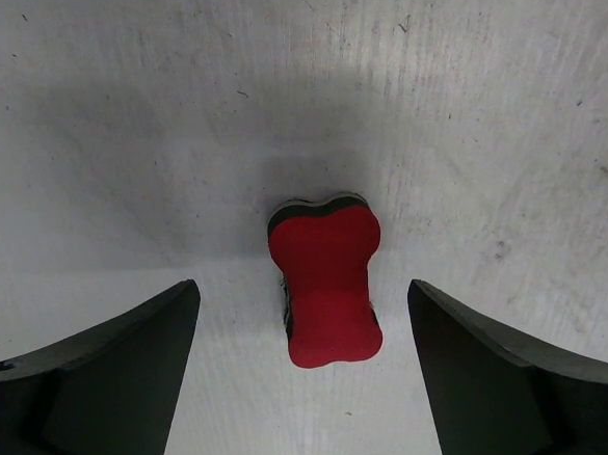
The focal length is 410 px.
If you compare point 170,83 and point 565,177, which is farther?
point 565,177

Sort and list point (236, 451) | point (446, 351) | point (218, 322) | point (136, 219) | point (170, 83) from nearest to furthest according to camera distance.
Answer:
point (446, 351) → point (170, 83) → point (136, 219) → point (218, 322) → point (236, 451)

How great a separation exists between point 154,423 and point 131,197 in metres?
0.08

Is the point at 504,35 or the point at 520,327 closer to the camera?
the point at 504,35

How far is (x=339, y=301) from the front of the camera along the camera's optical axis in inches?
5.99

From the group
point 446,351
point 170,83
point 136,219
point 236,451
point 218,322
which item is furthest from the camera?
point 236,451

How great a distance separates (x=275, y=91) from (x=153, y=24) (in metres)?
0.04

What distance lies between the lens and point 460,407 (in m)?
0.10

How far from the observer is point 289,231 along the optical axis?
0.458 ft

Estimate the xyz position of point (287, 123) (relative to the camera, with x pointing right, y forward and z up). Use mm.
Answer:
(-6, 140, 35)

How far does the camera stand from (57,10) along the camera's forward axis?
12.0cm

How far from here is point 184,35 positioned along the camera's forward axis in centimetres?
12.6

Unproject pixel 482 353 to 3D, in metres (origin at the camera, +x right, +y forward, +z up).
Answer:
(0.038, 0.086, -0.027)

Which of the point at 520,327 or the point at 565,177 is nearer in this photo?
the point at 565,177

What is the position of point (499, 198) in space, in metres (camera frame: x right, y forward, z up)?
(0.077, 0.160, 0.011)

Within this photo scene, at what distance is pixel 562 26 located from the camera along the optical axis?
133mm

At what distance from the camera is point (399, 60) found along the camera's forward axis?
134 mm

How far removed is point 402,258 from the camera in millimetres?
169

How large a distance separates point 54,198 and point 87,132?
2.9 cm

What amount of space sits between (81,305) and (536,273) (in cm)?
19.6

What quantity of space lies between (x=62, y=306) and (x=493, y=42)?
18.9 centimetres

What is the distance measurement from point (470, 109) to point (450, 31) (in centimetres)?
2.7

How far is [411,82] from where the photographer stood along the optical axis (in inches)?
5.40
